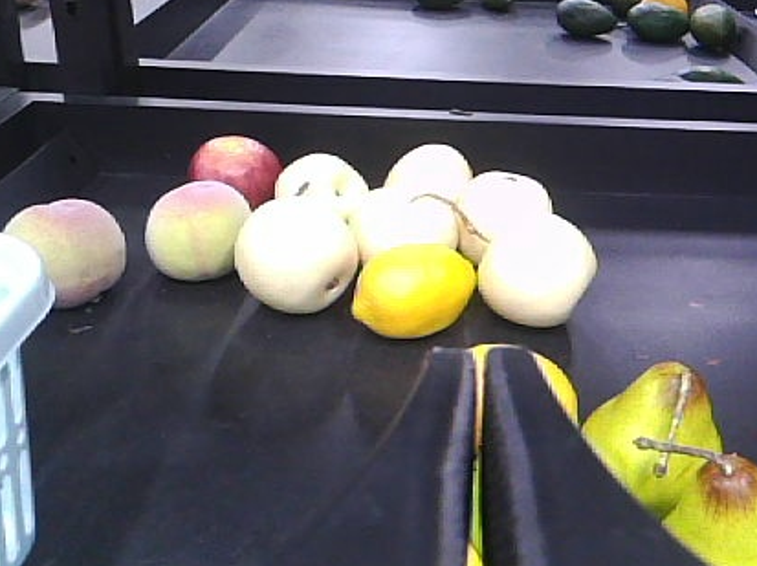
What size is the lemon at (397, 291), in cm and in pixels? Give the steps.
Actual size ≈ 8.3 cm
Edge pixels: (354, 291), (473, 291)
Apparent size = 473 − 354 = 119 px
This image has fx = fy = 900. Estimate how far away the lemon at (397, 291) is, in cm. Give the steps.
Distance = focal length × actual size / apparent size = 900 × 8.3 / 119 = 62.8 cm
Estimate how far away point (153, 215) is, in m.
0.68
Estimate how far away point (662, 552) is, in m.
0.07
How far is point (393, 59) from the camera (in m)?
1.24
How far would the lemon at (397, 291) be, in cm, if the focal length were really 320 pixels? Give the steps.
Distance = focal length × actual size / apparent size = 320 × 8.3 / 119 = 22.3 cm
